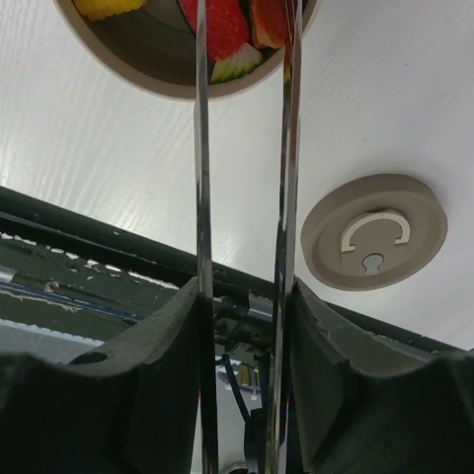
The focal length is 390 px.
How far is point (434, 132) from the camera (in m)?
0.264
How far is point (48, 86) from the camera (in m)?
0.223
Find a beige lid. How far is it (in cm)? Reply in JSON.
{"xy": [379, 227], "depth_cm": 30.1}
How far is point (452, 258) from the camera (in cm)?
36.1
